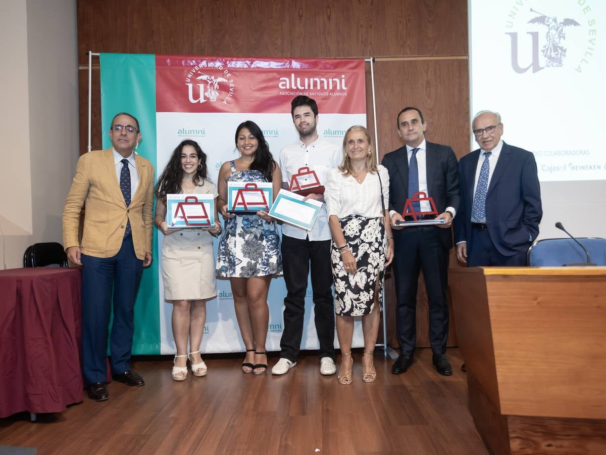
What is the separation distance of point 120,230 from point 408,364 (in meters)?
2.15

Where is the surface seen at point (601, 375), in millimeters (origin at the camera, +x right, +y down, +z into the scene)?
(979, 486, 1540)

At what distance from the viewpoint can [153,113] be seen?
370 centimetres

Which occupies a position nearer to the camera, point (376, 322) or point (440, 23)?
point (376, 322)

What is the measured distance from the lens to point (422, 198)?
118 inches

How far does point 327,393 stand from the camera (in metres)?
2.78

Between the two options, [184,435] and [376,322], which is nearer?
[184,435]

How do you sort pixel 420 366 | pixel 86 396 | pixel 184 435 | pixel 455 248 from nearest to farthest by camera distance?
pixel 184 435 < pixel 86 396 < pixel 420 366 < pixel 455 248

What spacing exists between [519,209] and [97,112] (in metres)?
3.40

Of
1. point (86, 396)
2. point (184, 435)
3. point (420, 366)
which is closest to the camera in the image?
point (184, 435)

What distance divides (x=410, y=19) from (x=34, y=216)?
3.47m

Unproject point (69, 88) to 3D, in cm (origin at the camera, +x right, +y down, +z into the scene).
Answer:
(-195, -116, 378)

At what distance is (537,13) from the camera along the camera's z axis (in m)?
3.79

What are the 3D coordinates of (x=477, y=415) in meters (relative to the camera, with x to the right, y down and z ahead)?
(0.80, 0.86, 2.12)

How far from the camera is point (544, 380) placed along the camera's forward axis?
1.58 metres

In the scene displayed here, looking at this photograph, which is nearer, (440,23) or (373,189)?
(373,189)

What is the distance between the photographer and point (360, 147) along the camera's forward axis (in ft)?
9.78

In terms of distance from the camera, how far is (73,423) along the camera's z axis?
2365 mm

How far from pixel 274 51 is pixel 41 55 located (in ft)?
6.07

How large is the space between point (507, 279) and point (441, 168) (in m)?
1.79

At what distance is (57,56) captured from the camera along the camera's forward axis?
3601mm

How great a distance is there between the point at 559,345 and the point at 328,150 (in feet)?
6.84

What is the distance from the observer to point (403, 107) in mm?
4046
